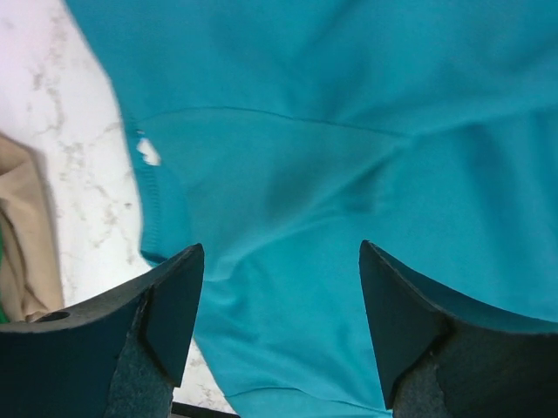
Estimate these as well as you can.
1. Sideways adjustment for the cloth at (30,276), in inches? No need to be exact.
8in left
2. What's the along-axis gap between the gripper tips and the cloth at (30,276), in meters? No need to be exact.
roughly 0.06m
